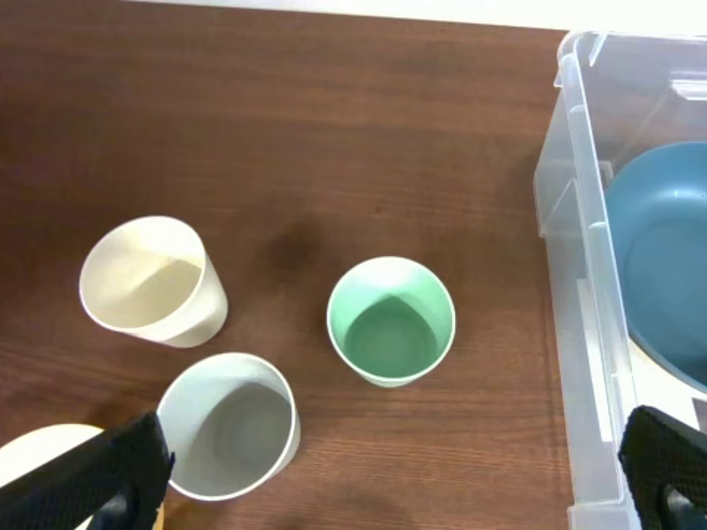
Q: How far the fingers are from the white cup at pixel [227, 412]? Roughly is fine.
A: 28 cm
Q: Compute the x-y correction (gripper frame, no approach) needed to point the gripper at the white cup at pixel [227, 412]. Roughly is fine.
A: left 12 cm; down 17 cm
